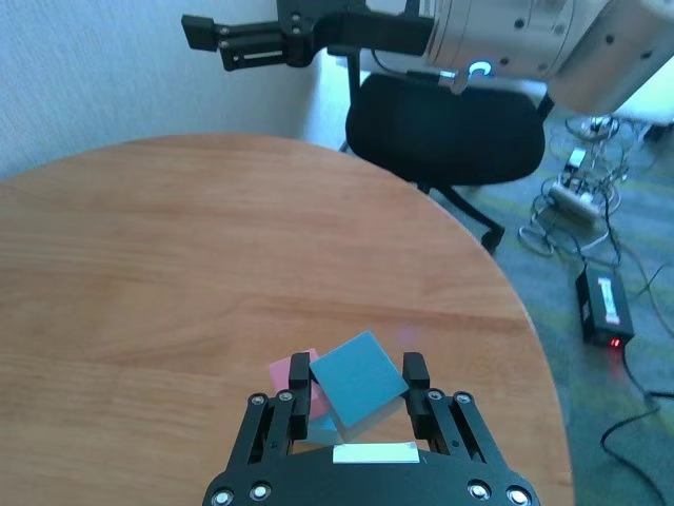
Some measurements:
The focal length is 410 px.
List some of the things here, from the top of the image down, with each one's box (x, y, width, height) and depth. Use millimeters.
- black office chair: [344, 53, 210, 200], 1087 mm
- white power strip: [549, 182, 52, 43], 1480 mm
- black power adapter: [576, 266, 58, 82], 1160 mm

